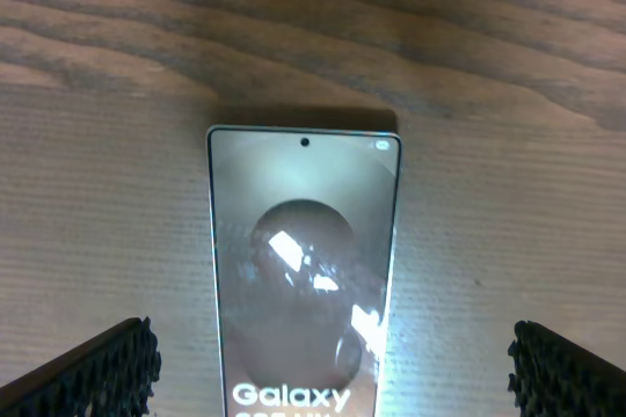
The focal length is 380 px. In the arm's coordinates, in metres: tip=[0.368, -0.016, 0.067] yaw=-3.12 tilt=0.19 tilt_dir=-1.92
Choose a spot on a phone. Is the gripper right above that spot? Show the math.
Phone: pixel (305, 181)
Going straight down, the gripper lands at: (329, 244)
Error right in the image ~ -0.009 m
Error up in the image ~ 0.028 m
Image right, in the arm's axes = (cos(yaw), sin(yaw)) = (cos(-3.12), sin(-3.12)) = (-1.000, -0.022)
Image up, in the arm's axes = (-sin(yaw), cos(yaw)) = (0.022, -1.000)
Move = error right * image right + error up * image up = -0.009 * (-1.000, -0.022) + 0.028 * (0.022, -1.000) = (0.010, -0.028) m
New position = tip + move = (0.368, -0.016) + (0.010, -0.028) = (0.378, -0.044) m
Length of the move = sqrt(0.010**2 + (-0.028)**2) = 0.030 m
Lined up (within 0.02 m)? 0.030 >= 0.02, so no
